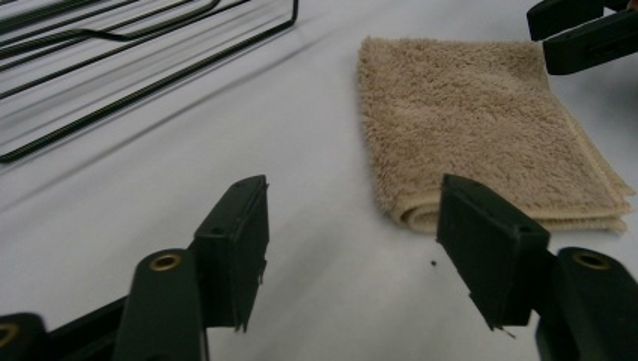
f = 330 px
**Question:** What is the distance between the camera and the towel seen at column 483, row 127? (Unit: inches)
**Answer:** 7.2 inches, roughly.

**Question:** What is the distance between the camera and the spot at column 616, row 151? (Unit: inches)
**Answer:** 7.8 inches, roughly.

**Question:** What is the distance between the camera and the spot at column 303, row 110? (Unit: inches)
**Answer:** 7.7 inches, roughly.

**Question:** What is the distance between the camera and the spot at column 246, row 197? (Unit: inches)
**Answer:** 3.3 inches, roughly.

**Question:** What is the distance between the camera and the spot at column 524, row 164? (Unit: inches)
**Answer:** 6.7 inches, roughly.

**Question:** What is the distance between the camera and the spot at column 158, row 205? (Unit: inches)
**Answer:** 6.0 inches, roughly.

